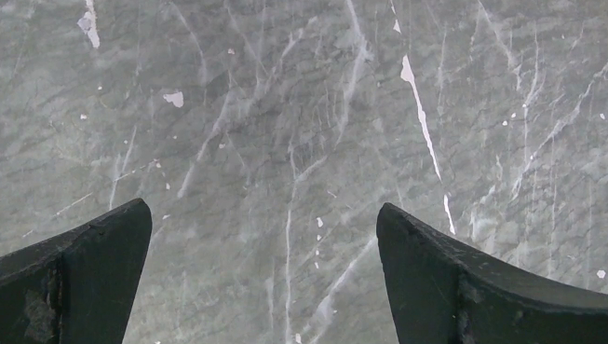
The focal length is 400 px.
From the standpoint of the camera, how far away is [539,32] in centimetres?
34.8

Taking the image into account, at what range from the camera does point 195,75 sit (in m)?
0.28

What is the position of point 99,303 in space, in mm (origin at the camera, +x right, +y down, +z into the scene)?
(-55, 35, 104)

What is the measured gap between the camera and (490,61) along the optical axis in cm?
33.5

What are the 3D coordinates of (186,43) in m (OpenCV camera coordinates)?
(-0.085, -0.093, 0.283)

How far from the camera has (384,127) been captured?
0.31m

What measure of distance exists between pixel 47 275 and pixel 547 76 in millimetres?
384

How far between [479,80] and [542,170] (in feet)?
0.29

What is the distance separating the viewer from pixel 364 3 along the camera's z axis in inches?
12.42

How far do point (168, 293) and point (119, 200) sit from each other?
71mm

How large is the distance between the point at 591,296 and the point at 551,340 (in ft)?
0.07

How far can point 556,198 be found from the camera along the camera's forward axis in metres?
0.34

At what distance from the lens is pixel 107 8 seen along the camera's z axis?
273 millimetres

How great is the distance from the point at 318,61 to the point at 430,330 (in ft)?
0.78

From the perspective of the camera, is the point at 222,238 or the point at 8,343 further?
the point at 222,238

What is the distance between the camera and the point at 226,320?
0.28m

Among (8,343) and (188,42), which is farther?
(188,42)

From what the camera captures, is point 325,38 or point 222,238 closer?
point 222,238

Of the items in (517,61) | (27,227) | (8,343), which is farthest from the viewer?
(517,61)

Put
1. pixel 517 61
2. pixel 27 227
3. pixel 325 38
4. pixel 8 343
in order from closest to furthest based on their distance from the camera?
1. pixel 8 343
2. pixel 27 227
3. pixel 325 38
4. pixel 517 61

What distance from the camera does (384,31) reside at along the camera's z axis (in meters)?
0.32

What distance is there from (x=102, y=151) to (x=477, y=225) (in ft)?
0.93

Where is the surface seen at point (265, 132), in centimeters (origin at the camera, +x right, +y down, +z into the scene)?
(-2.8, -2.9, 29.1)
